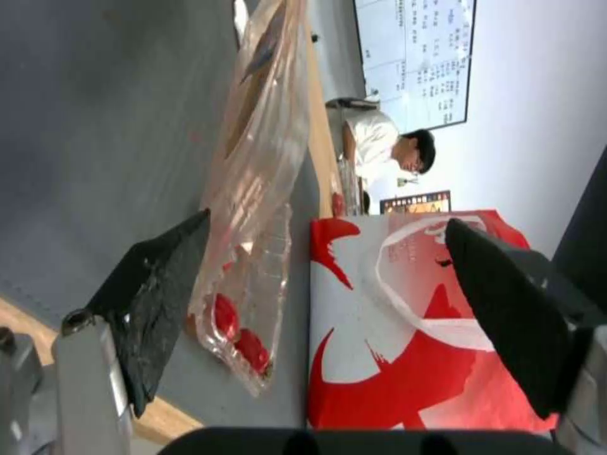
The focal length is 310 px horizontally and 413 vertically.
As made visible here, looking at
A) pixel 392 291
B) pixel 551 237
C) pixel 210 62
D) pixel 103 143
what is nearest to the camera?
pixel 103 143

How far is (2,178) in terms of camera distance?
4.10 inches

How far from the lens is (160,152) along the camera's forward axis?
0.181m

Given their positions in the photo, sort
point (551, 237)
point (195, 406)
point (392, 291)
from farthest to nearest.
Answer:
point (551, 237), point (392, 291), point (195, 406)

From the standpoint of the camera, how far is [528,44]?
2534 mm

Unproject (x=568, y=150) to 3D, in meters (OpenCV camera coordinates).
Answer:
(2.601, -0.578, 2.966)

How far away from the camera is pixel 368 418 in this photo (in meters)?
0.358

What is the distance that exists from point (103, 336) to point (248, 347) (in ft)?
0.524

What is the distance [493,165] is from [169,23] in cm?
368.9

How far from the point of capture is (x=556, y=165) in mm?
3069

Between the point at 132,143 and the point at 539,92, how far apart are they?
11.511 ft

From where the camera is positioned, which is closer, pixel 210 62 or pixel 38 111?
pixel 38 111

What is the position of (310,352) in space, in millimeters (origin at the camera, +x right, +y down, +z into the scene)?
(10, 131, 429)

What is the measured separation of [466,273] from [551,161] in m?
3.870

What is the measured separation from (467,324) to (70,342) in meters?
0.337

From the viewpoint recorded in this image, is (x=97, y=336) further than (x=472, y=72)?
No

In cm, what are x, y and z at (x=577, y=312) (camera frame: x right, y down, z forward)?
(6.7, 1.5, 7.4)

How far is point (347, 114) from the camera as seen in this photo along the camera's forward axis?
238.1 cm

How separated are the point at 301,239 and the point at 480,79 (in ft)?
9.859

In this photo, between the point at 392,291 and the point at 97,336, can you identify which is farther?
the point at 392,291

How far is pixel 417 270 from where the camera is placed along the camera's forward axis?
382mm

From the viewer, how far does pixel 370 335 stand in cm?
38.0

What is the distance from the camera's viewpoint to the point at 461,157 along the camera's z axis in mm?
3224
